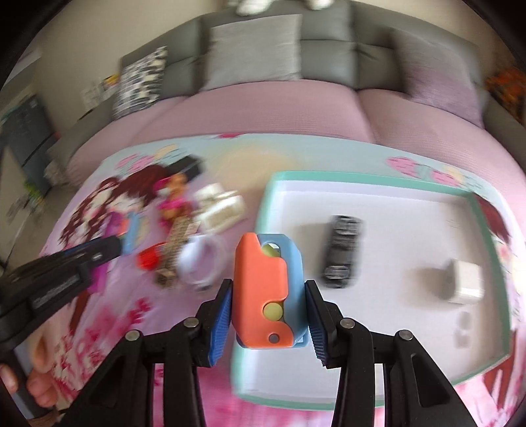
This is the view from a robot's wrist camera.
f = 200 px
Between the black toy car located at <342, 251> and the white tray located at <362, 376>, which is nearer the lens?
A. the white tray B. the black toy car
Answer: A.
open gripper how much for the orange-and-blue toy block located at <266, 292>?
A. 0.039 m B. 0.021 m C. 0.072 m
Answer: A.
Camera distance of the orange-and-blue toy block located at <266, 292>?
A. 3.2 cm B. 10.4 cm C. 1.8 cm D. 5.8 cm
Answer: B.
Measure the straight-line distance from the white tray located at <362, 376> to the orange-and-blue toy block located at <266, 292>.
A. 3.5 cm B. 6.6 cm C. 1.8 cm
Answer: B.
